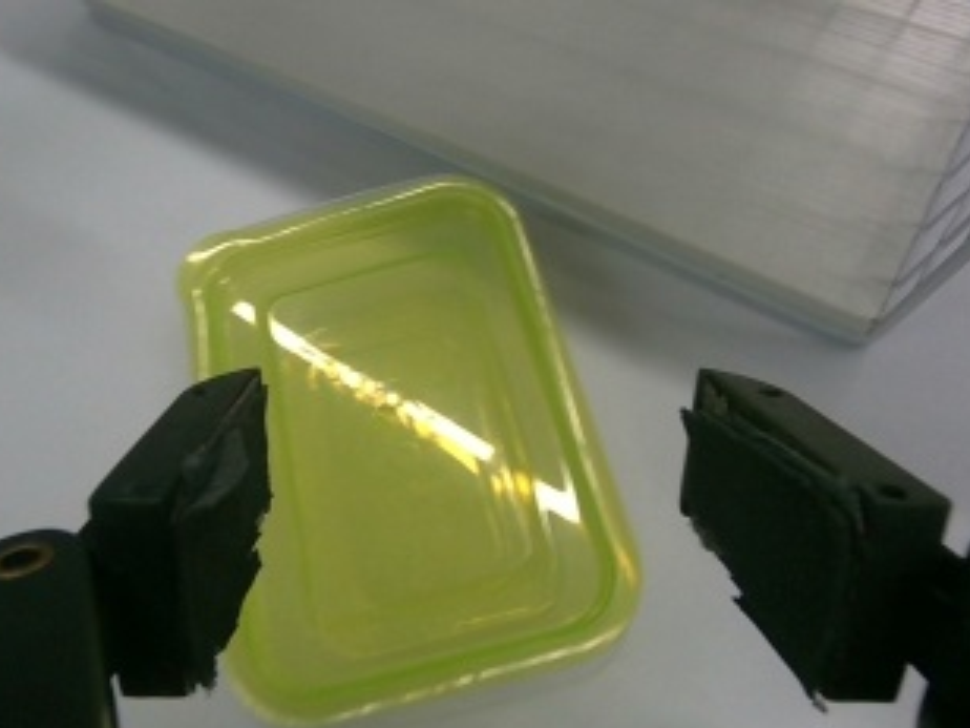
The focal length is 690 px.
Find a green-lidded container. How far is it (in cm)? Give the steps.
Position in the image: (448, 581)
Opposite edges: (325, 208), (453, 689)
Span in the image = sqrt((453 - 325)**2 + (689 - 208)**2) = 498 px
True span ~ 15.0 cm
Distance from the camera = focal length * true span / span in the image = 690 * 15.0 / 498 = 20.8 cm
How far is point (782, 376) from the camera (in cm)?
24.1
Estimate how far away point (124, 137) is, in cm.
32.0
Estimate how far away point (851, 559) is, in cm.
6.8
